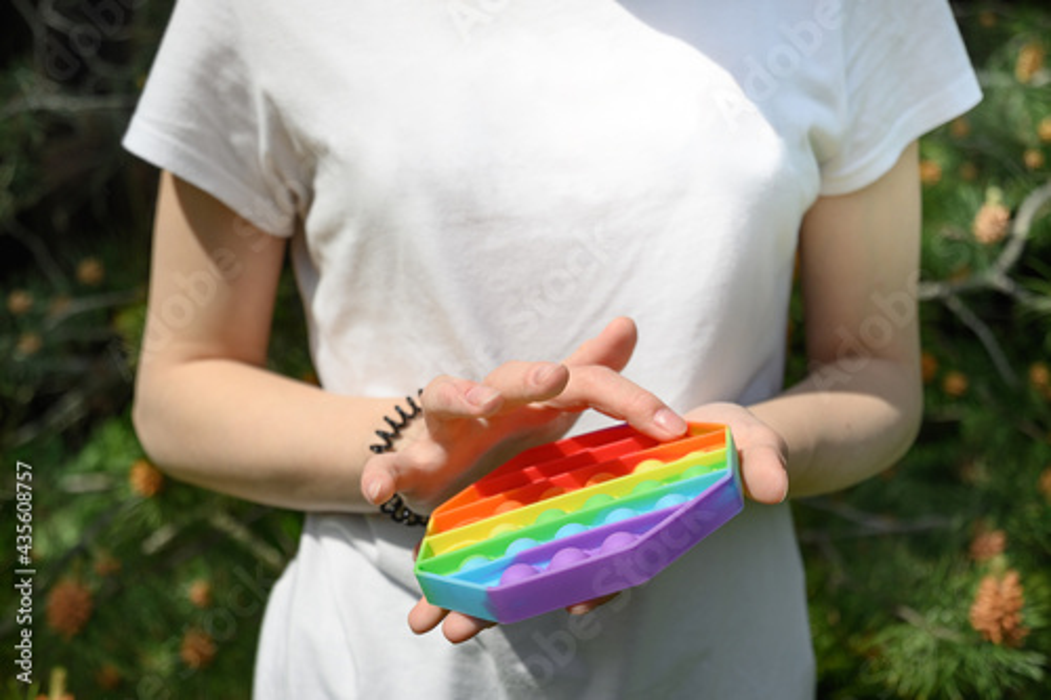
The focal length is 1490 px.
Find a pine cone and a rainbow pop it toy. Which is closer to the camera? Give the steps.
Pine cone: pixel (999, 610), depth ≈ 77.5 cm
Rainbow pop it toy: pixel (576, 520), depth ≈ 51.3 cm
Compare the depths: 51.3 < 77.5
Closer: rainbow pop it toy
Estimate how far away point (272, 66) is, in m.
0.563
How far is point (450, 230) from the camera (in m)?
0.553
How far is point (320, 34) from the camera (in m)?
0.558
